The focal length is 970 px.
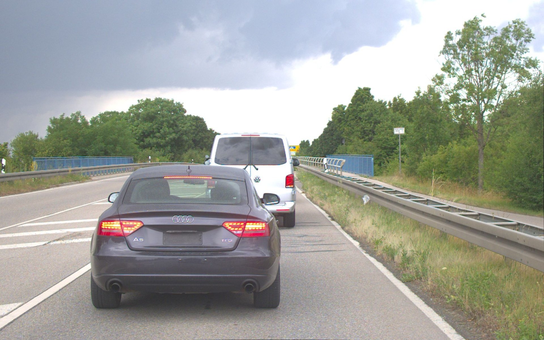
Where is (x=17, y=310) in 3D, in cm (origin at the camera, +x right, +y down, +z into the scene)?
(-246, 139, 946)

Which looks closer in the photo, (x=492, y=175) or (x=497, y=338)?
(x=497, y=338)

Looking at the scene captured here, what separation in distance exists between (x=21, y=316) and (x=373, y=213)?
12.6 m

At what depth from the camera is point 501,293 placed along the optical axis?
9.38 m

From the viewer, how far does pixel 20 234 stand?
1815cm

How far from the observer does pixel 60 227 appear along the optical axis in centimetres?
1982

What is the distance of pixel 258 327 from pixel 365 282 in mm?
3310

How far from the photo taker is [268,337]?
818 centimetres

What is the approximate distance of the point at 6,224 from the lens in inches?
801

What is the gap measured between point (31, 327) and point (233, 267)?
1.83m

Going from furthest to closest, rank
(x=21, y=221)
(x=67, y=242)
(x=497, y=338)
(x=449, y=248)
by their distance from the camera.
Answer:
(x=21, y=221)
(x=67, y=242)
(x=449, y=248)
(x=497, y=338)

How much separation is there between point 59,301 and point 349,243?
764 centimetres

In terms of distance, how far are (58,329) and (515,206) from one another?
782 inches

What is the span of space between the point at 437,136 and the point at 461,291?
38.4 meters

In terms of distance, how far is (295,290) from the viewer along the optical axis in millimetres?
11051

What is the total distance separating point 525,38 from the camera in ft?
109

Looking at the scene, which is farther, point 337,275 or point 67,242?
point 67,242

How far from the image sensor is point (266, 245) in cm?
870

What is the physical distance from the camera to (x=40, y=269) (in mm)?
12722

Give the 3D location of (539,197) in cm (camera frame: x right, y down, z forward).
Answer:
(726, 83, 2614)

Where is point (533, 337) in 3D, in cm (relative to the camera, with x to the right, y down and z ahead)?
(192, 124, 709)

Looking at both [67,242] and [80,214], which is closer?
[67,242]

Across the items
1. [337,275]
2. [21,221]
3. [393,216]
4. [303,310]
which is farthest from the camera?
[21,221]
